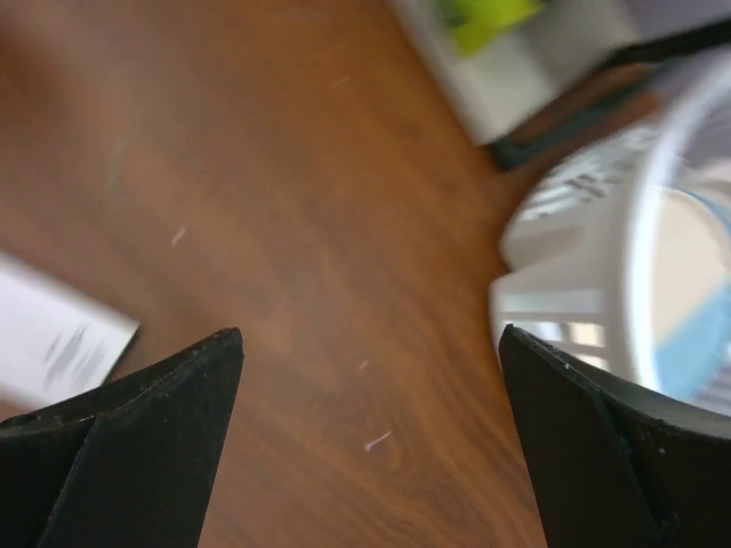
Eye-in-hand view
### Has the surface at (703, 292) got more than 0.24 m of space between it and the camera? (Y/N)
Y

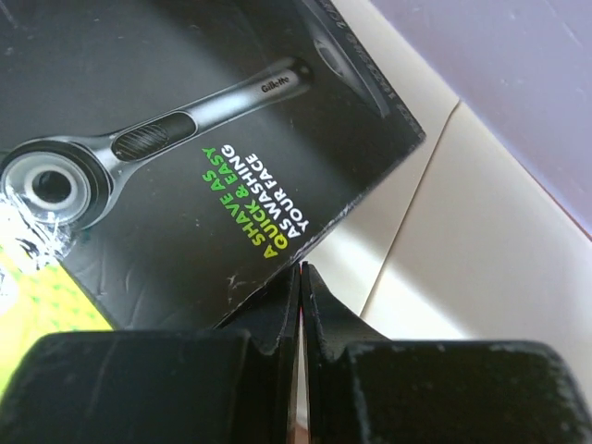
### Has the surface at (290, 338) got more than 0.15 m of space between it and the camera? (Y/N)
N

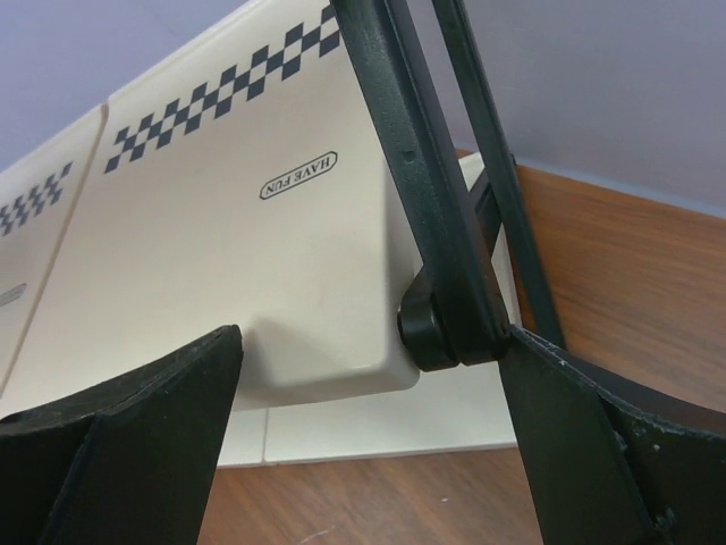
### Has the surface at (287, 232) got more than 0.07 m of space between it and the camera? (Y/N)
Y

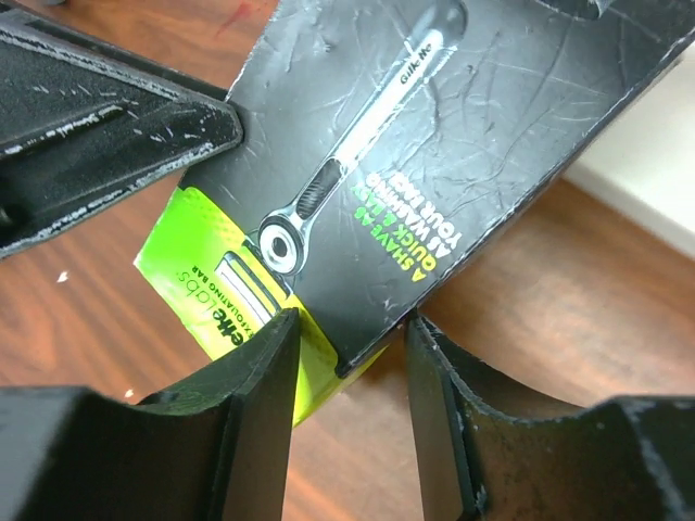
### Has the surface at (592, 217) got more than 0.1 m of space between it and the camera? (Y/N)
Y

